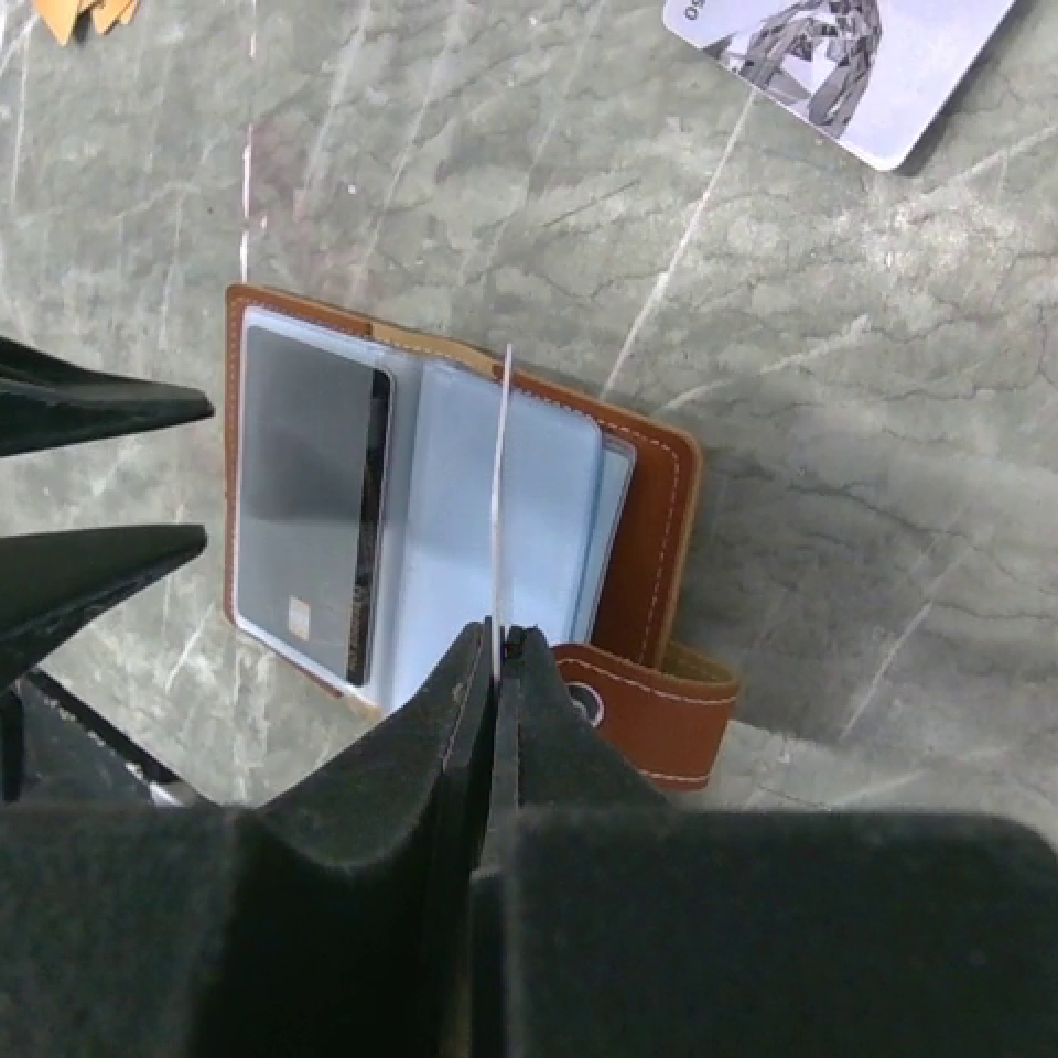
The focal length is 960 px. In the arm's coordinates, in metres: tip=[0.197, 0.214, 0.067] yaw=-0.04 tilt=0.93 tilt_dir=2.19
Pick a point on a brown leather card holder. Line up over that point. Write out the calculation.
Brown leather card holder: pixel (655, 693)
Spot straight below the gripper: (646, 594)
Gap right in the picture ≈ 0.011 m
Gap up in the picture ≈ -0.014 m
Picture right, in the arm's axes = (cos(yaw), sin(yaw)) = (cos(-0.04), sin(-0.04)) = (0.999, -0.040)
Picture up, in the arm's axes = (-sin(yaw), cos(yaw)) = (0.040, 0.999)
Move = gap right × picture right + gap up × picture up = 0.011 × (0.999, -0.040) + (-0.014) × (0.040, 0.999) = (0.010, -0.014) m
Target = tip + move = (0.197, 0.214) + (0.010, -0.014) = (0.207, 0.200) m
Length of the move = √(0.010² + (-0.014)²) = 0.017 m
Lined up before the move (within 0.02 m)? 0.017 < 0.02, so yes
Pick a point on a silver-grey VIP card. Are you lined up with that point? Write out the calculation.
Silver-grey VIP card: pixel (856, 60)
Spot straight below the gripper: (646, 594)
Gap right in the picture ≈ 0.029 m
Gap up in the picture ≈ 0.090 m
Picture right, in the arm's axes = (cos(yaw), sin(yaw)) = (cos(-0.04), sin(-0.04)) = (0.999, -0.040)
Picture up, in the arm's axes = (-sin(yaw), cos(yaw)) = (0.040, 0.999)
Move = gap right × picture right + gap up × picture up = 0.029 × (0.999, -0.040) + 0.090 × (0.040, 0.999) = (0.033, 0.089) m
Target = tip + move = (0.197, 0.214) + (0.033, 0.089) = (0.230, 0.303) m
Length of the move = √(0.033² + 0.089²) = 0.095 m
Lined up (within 0.02 m)? 0.095 ≥ 0.02, so no
